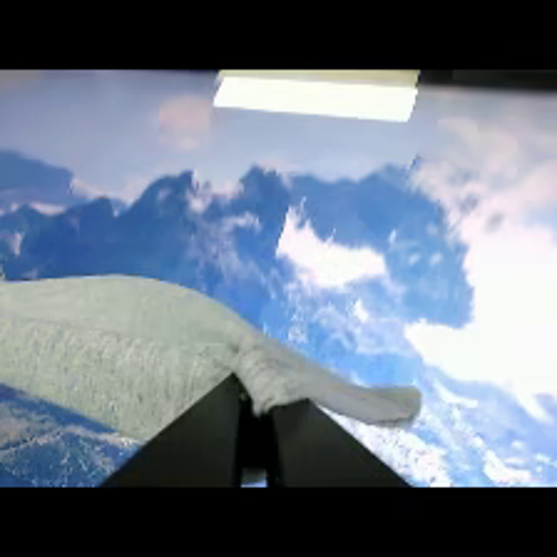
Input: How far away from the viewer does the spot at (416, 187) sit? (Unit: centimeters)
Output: 71.8 cm
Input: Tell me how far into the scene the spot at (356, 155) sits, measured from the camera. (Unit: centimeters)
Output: 75.0 cm
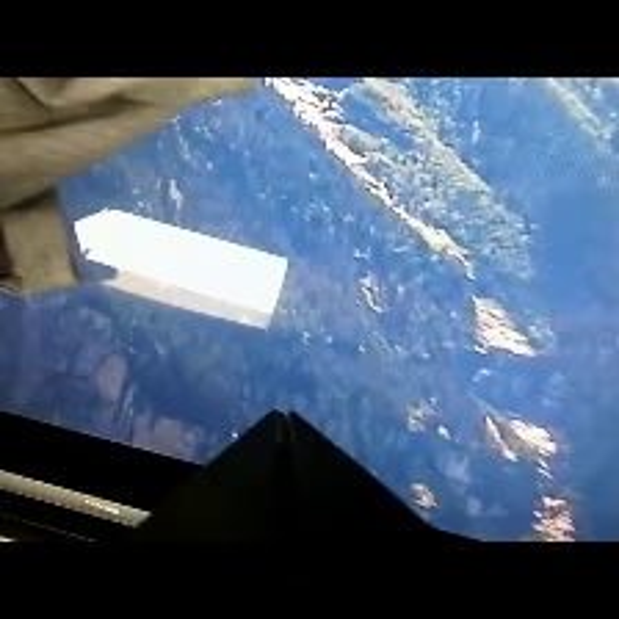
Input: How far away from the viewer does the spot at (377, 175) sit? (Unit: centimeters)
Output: 32.9 cm
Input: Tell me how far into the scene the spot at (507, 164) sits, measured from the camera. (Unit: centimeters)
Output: 32.0 cm
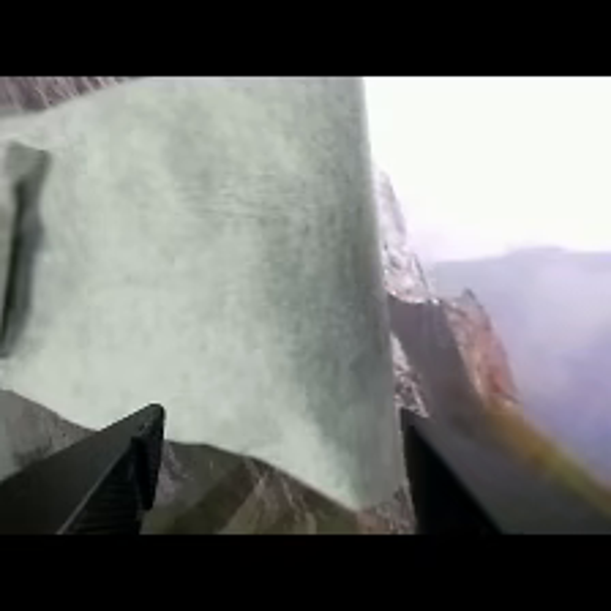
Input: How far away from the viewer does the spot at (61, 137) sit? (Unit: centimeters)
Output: 34.6 cm
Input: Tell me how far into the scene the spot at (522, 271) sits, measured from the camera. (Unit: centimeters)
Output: 23.4 cm
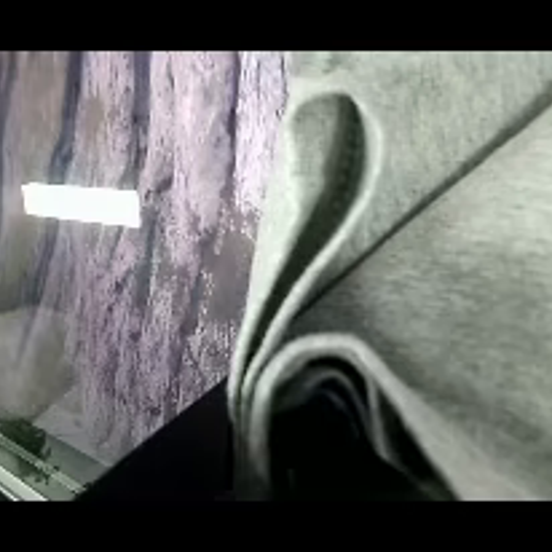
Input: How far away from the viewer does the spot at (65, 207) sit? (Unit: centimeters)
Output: 44.3 cm
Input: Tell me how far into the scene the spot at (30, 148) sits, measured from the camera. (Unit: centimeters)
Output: 46.3 cm
